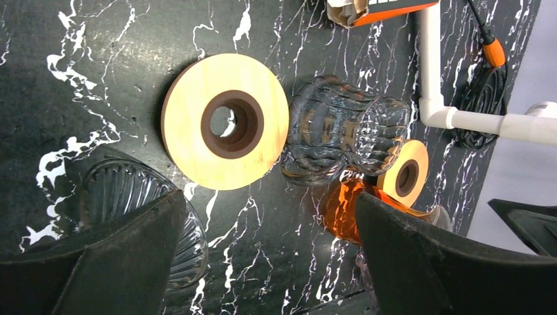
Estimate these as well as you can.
real distance the spot at <148, 14> to the spot at <259, 128> (cm): 12.6
real distance the spot at <397, 39> to the spot at <521, 179> (cm): 55.0
real distance the spot at <489, 185> to the spot at <494, 245> (cm): 15.0
relative depth the spot at <391, 77> wrt the spot at <148, 14> (cm): 18.4
